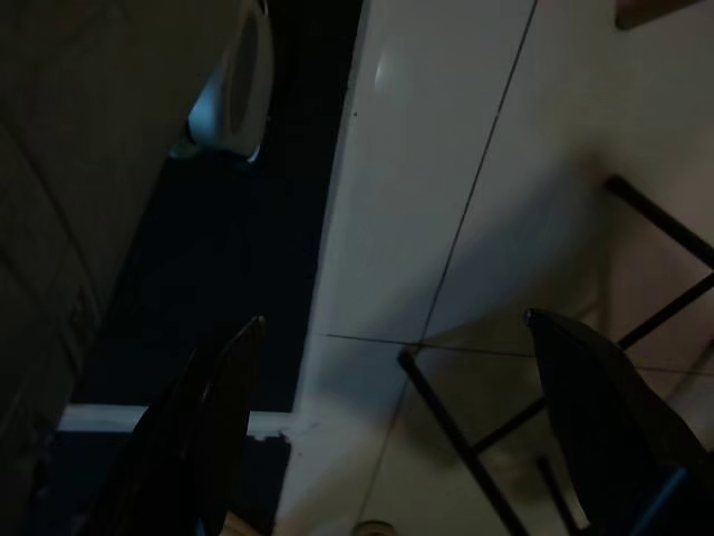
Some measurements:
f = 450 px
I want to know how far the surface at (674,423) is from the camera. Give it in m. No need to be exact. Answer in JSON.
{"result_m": 0.07}

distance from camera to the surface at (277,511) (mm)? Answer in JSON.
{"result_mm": 861}

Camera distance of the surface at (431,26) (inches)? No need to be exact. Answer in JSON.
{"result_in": 22}

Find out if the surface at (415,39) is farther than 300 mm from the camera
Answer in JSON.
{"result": true}

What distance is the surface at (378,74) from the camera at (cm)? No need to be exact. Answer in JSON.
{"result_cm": 58}

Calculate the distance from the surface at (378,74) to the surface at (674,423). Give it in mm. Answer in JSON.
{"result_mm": 570}

